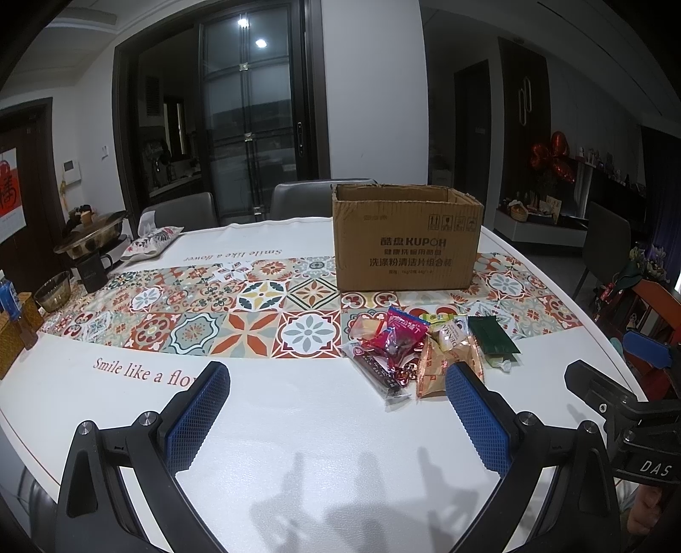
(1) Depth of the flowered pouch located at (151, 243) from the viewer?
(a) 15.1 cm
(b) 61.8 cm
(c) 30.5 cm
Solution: b
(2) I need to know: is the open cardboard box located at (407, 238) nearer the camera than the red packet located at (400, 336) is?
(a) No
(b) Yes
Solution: a
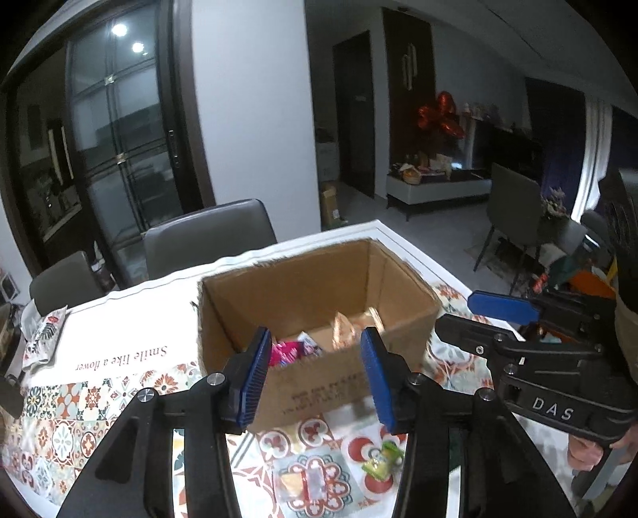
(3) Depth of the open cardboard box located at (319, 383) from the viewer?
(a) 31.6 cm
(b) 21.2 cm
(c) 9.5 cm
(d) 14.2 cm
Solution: b
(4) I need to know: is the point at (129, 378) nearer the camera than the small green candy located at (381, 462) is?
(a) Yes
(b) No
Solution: b
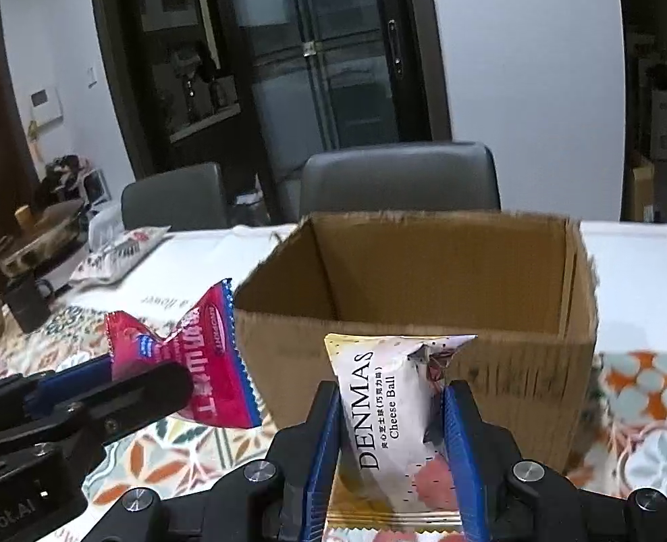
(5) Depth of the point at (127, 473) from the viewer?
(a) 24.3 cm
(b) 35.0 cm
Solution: b
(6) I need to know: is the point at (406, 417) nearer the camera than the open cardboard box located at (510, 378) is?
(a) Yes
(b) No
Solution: a
